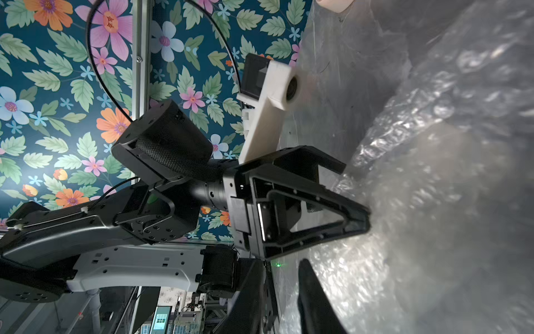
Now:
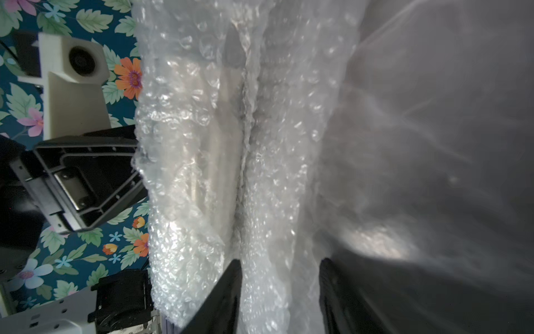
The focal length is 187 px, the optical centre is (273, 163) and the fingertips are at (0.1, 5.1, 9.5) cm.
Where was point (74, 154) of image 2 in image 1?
[280, 192]
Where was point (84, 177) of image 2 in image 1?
[275, 210]
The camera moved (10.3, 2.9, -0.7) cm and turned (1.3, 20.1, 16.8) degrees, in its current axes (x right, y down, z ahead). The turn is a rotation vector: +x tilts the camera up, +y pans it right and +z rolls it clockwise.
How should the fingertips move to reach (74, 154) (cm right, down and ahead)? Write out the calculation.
Same point in image 1: (280, 192)
Lens distortion: small
With the camera's turn undone = (280, 192) rotated by (-1.3, -20.1, -16.8) degrees = (223, 204)
Disparity in x = 223 - 74 = 149 px
Pixels from centre = 223 - 273 = -50 px
Depth = (focal length · move right - pixels from centre · move ahead) / disparity = (187 · 10.3 - (-50) · (-0.7)) / 149 = (1926.1 - 35) / 149 = 1891.1 / 149 = 12.7 cm
Right of the camera = (x - centre x) · depth / focal length = (74 - 273) · 12.7 / 187 = -13.5 cm
Down from the camera = (y - centre y) · depth / focal length = (154 - 163) · 12.7 / 187 = -0.6 cm
Offset = (right, down, depth) - fingertips = (-13.5, -0.6, 12.7) - (0.1, 5.1, 9.5) = (-13.6, -5.7, 3.2) cm
Would the fingertips close on that exact spot? no
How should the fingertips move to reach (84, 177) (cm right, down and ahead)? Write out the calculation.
Same point in image 1: (275, 210)
Lens distortion: small
With the camera's turn undone = (275, 210) rotated by (-1.3, -20.1, -16.8) degrees = (223, 224)
Disparity in x = 223 - 84 = 139 px
Pixels from centre = 223 - 273 = -50 px
Depth = (focal length · move right - pixels from centre · move ahead) / disparity = (187 · 10.3 - (-50) · (-0.7)) / 139 = (1926.1 - 35) / 139 = 1891.1 / 139 = 13.6 cm
Right of the camera = (x - centre x) · depth / focal length = (84 - 273) · 13.6 / 187 = -13.7 cm
Down from the camera = (y - centre y) · depth / focal length = (177 - 163) · 13.6 / 187 = 1.0 cm
Offset = (right, down, depth) - fingertips = (-13.7, 1.0, 13.6) - (0.1, 5.1, 9.5) = (-13.8, -4.1, 4.1) cm
Would the fingertips close on that exact spot? no
